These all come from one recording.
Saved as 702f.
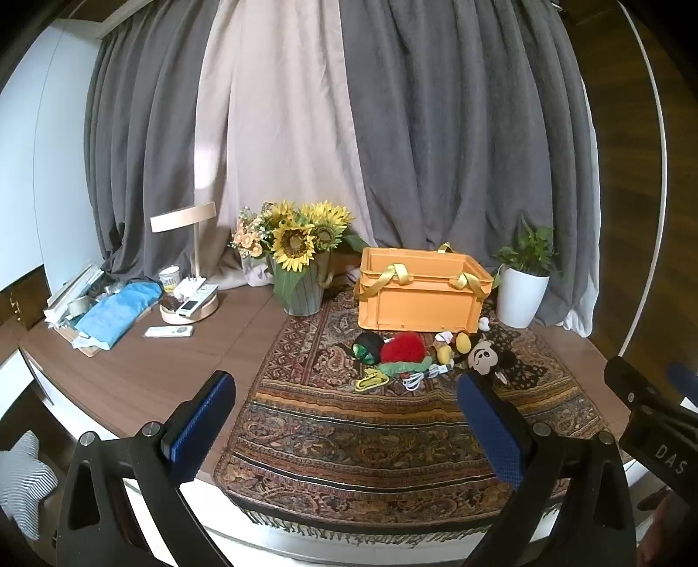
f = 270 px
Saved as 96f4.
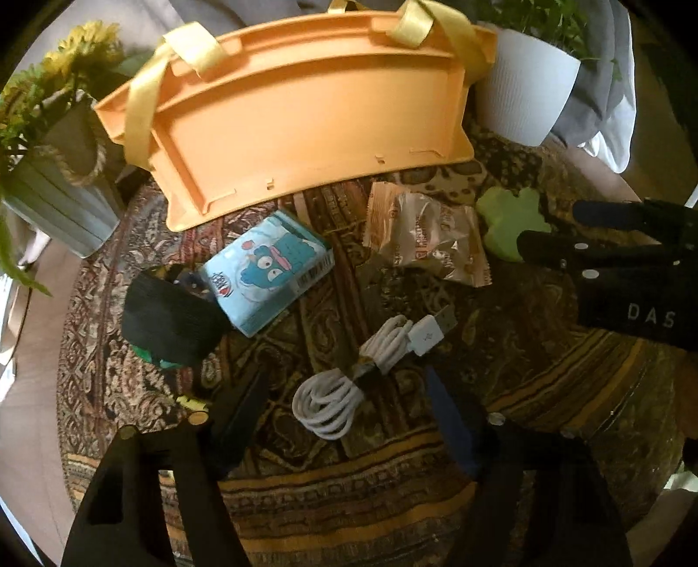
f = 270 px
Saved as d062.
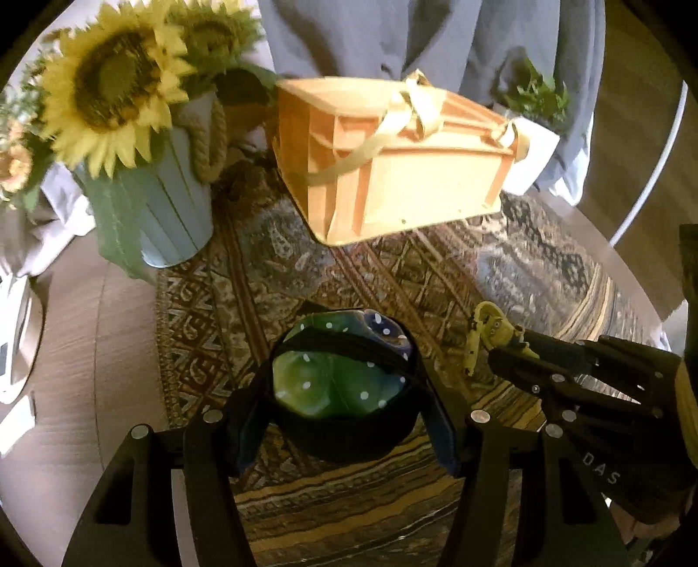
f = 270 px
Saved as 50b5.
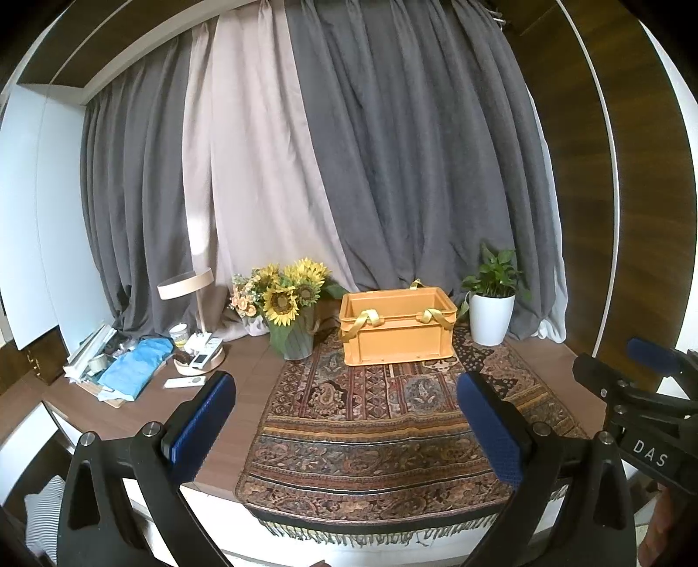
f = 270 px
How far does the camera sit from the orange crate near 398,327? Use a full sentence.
The distance between the lens and the orange crate near 398,327 is 64.4 centimetres.
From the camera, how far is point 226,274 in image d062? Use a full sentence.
The distance between the lens and point 226,274 in image d062 is 24.4 centimetres.
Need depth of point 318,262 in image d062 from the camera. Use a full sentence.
From the lens, point 318,262 in image d062 is about 26.2 centimetres away.
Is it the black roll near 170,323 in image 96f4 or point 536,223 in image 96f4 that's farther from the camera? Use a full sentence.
Of the black roll near 170,323 in image 96f4 and point 536,223 in image 96f4, the more distant from the viewpoint is point 536,223 in image 96f4.
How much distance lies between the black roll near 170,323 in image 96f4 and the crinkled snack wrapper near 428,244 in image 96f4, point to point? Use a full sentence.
The straight-line distance between the black roll near 170,323 in image 96f4 and the crinkled snack wrapper near 428,244 in image 96f4 is 14.5 centimetres.
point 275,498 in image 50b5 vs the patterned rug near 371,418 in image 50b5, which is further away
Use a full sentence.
Of point 275,498 in image 50b5 and the patterned rug near 371,418 in image 50b5, the one with the larger depth is the patterned rug near 371,418 in image 50b5.
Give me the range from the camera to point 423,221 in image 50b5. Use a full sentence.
The distance between the lens and point 423,221 in image 50b5 is 72.1 centimetres.
